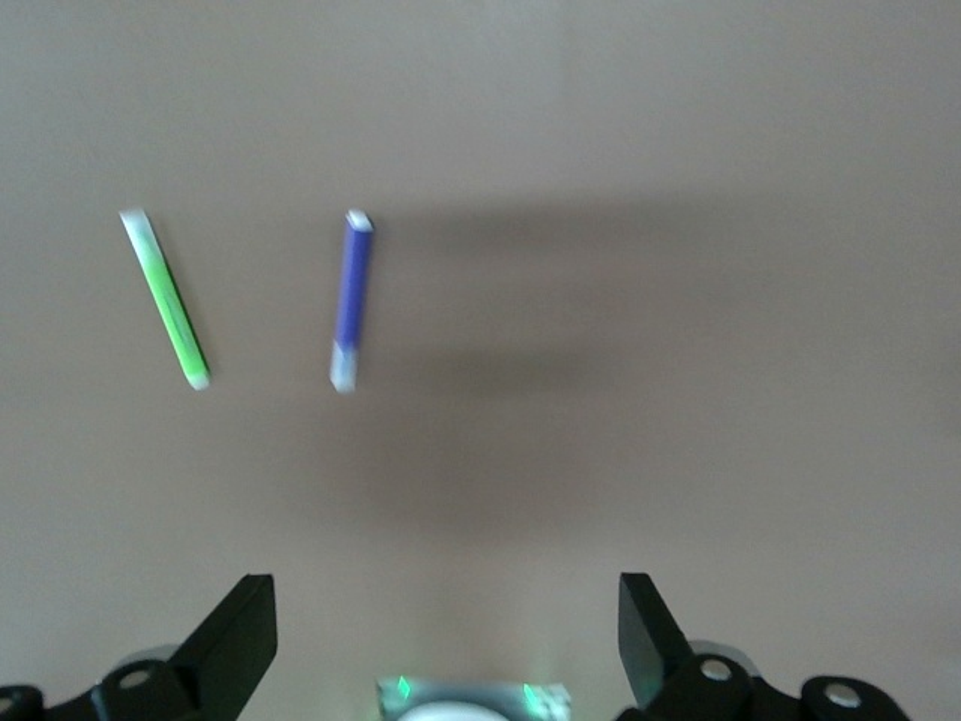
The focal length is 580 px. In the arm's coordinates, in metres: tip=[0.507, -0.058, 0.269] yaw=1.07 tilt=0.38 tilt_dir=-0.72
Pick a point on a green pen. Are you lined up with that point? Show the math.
Green pen: at (158, 277)
Going straight down, the gripper lands at: (502, 282)
Error right in the image: about -0.246 m
Error up in the image: about 0.007 m
Image right, in the arm's axes = (cos(yaw), sin(yaw)) = (cos(1.07), sin(1.07)) = (0.480, 0.877)
Image up, in the arm's axes = (-sin(yaw), cos(yaw)) = (-0.877, 0.480)
Move = error right * image right + error up * image up = -0.246 * (0.480, 0.877) + 0.007 * (-0.877, 0.480) = (-0.124, -0.212) m
Goal = tip + move = (0.507, -0.058) + (-0.124, -0.212) = (0.383, -0.270) m
Length of the move = sqrt((-0.124)^2 + (-0.212)^2) = 0.246 m
Lined up (within 0.02 m)? 0.246 >= 0.02, so no
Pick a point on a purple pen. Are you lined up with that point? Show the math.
Purple pen: at (358, 229)
Going straight down, the gripper lands at: (502, 282)
Error right in the image: about -0.097 m
Error up in the image: about 0.039 m
Image right, in the arm's axes = (cos(yaw), sin(yaw)) = (cos(1.07), sin(1.07)) = (0.480, 0.877)
Image up, in the arm's axes = (-sin(yaw), cos(yaw)) = (-0.877, 0.480)
Move = error right * image right + error up * image up = -0.097 * (0.480, 0.877) + 0.039 * (-0.877, 0.480) = (-0.081, -0.066) m
Goal = tip + move = (0.507, -0.058) + (-0.081, -0.066) = (0.426, -0.124) m
Length of the move = sqrt((-0.081)^2 + (-0.066)^2) = 0.104 m
Lined up (within 0.02 m)? 0.104 >= 0.02, so no
